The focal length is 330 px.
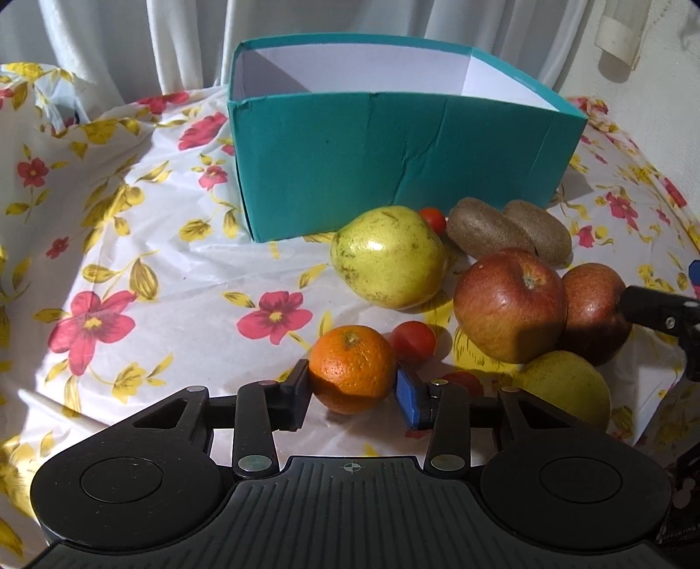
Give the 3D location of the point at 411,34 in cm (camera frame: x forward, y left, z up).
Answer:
(44.1, -10.7, 44.7)

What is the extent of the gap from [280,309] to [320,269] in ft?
0.129

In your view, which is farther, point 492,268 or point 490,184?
point 490,184

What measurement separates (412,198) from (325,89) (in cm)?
20.8

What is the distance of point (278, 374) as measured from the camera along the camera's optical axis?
0.173 m

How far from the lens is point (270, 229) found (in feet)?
0.729

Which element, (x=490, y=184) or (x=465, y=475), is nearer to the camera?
(x=465, y=475)

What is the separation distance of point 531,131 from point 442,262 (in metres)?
0.134

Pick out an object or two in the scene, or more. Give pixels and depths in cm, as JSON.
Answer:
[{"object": "mandarin", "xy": [352, 369], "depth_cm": 12.7}, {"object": "flowered tablecloth", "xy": [145, 272], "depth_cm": 20.9}, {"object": "cherry tomato", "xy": [414, 342], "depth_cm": 17.2}]

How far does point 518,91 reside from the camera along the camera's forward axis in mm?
275

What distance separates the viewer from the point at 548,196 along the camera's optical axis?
0.874ft

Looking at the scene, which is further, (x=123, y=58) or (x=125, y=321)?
(x=123, y=58)

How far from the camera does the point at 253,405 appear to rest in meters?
0.087

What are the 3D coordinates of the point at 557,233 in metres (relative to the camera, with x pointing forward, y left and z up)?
(0.216, -0.162, 0.043)

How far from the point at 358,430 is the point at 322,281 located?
0.098m

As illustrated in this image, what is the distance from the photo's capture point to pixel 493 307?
15.6 centimetres

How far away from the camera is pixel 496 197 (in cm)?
25.0

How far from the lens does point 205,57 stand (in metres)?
0.363
